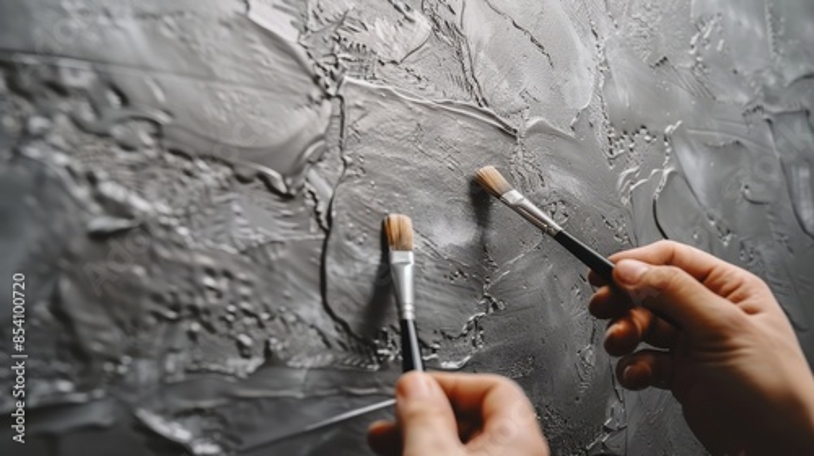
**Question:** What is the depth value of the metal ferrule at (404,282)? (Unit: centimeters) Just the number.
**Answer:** 48.3

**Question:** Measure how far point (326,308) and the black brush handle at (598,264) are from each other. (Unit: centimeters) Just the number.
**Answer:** 16.7

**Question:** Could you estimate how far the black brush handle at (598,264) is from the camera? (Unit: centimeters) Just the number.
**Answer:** 53.9

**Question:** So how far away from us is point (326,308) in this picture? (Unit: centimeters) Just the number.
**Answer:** 47.1

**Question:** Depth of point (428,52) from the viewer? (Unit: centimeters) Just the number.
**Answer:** 53.5

